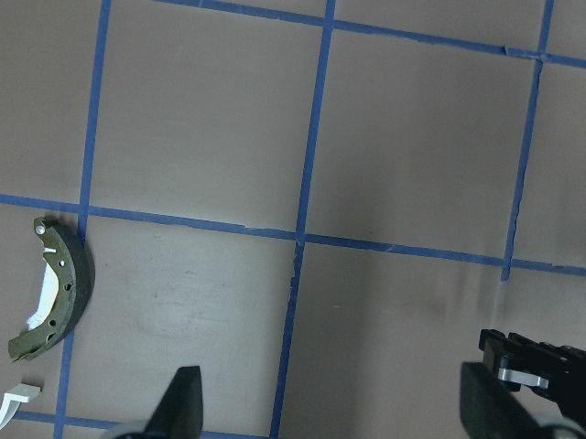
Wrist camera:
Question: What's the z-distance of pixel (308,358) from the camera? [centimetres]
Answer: 48.5

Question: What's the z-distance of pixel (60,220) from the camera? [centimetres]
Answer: 46.4

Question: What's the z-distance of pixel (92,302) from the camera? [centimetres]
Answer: 46.9

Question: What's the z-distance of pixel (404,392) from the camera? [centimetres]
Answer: 49.3

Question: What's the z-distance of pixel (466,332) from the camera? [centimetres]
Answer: 49.3

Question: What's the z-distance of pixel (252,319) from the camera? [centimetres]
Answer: 47.9

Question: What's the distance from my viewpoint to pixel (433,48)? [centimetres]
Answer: 47.4

